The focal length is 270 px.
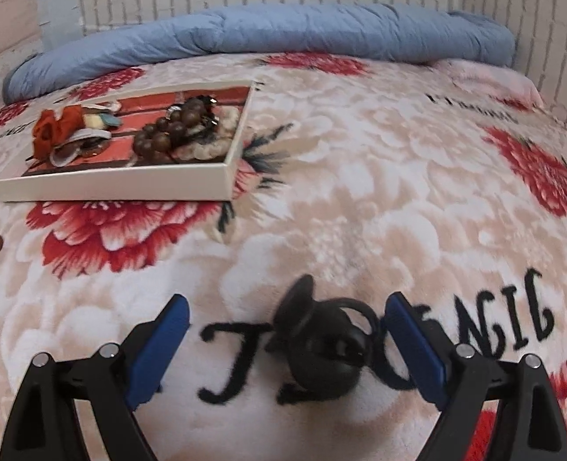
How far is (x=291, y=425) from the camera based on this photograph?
0.340 feet

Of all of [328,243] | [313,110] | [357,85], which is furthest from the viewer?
[357,85]

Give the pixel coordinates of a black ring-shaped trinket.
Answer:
(319, 353)

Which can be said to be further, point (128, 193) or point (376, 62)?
point (376, 62)

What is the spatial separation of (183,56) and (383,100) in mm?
614

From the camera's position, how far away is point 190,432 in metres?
0.097

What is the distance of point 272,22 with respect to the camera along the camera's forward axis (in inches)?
23.89

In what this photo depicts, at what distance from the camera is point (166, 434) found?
94 millimetres

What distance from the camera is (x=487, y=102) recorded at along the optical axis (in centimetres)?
49.0

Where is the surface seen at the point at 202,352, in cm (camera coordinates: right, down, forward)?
(-4.3, 6.5, 13.0)

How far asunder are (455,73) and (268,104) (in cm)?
62.1

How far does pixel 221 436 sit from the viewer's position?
98 millimetres

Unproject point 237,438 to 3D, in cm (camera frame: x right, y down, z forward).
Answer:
(-2.2, 9.7, 9.8)

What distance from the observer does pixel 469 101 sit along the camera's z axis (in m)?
0.459

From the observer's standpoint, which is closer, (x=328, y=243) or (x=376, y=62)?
(x=328, y=243)

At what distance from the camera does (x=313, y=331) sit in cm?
10.9

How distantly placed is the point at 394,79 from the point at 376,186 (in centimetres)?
43.5

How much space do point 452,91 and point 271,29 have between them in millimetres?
511
